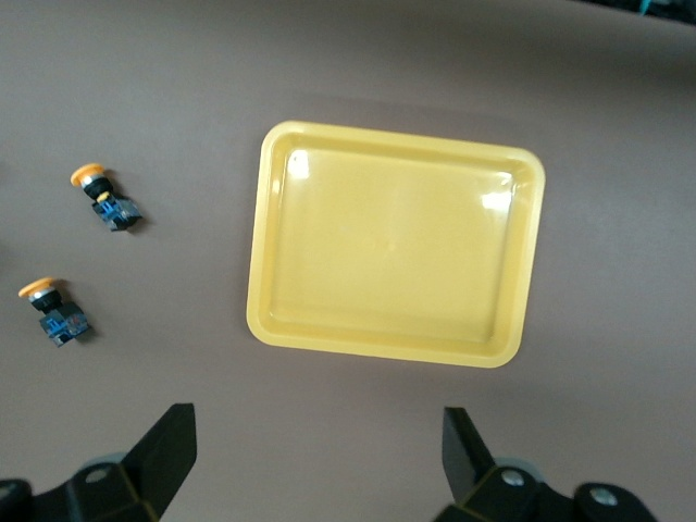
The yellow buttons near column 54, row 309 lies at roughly 0.505 metres from the camera.
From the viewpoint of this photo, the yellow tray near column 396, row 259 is 0.526 metres away.
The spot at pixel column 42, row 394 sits 0.539 metres from the camera.
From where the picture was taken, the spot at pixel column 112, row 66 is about 0.504 metres away.
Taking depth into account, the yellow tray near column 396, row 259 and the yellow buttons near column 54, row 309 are 0.420 metres apart.
